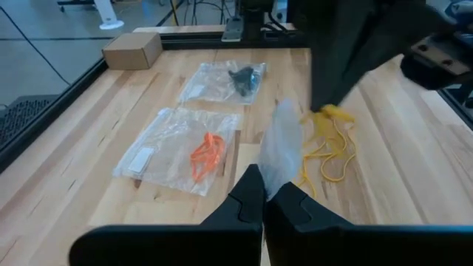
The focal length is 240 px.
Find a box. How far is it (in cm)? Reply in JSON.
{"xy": [131, 52], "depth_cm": 55.4}
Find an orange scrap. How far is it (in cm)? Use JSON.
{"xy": [205, 155], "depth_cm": 36.0}
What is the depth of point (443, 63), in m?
0.162
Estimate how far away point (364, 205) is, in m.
0.292
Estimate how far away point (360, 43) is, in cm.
13.7
